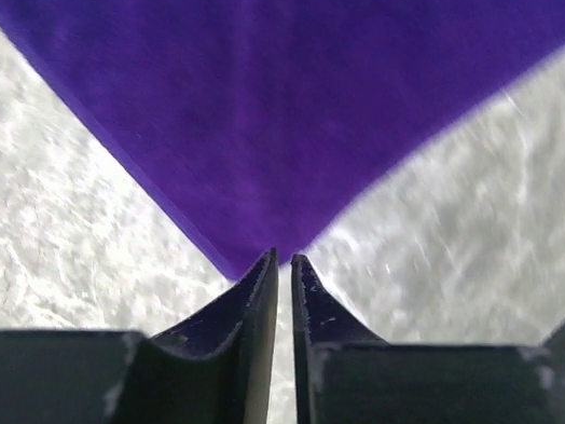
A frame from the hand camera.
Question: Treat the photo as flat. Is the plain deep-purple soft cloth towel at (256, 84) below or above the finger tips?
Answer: above

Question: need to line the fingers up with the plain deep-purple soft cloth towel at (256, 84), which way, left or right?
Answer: left

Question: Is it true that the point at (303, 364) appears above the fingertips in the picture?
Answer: no

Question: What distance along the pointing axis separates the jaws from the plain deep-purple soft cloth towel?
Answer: 0.083 meters

